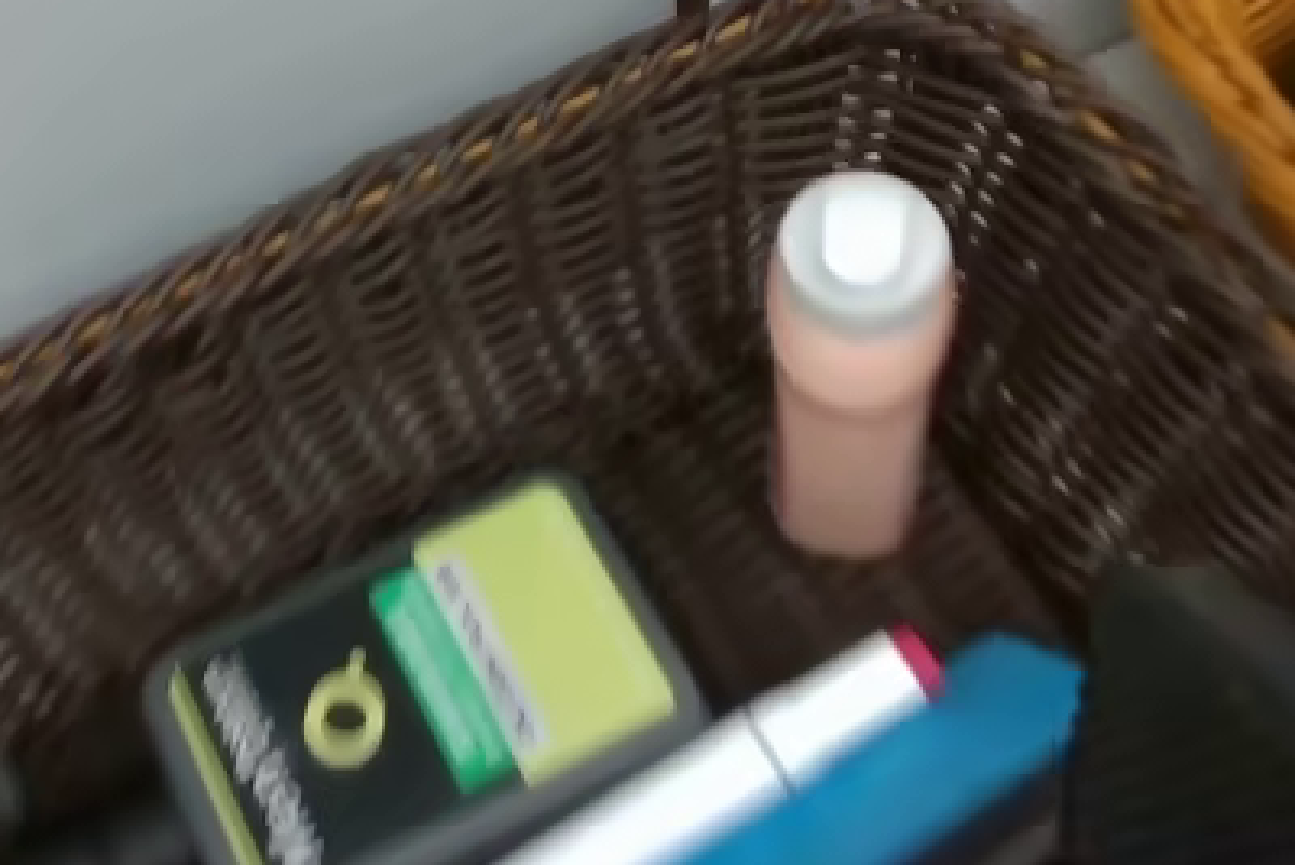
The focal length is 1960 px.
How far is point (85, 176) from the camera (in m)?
0.406
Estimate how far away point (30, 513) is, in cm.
39.7
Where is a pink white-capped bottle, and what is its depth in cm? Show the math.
Location: (859, 299)
Edge pixels: (775, 366), (940, 366)
Size in pixels = 940 - 775 = 165 px
Actual size ≈ 2.9 cm
Distance from the camera = focal length · actual size / size in pixels = 1960 · 2.9 / 165 = 34.4 cm
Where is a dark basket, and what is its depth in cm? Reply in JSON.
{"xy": [529, 283], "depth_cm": 41.4}
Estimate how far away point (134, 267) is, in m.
0.433
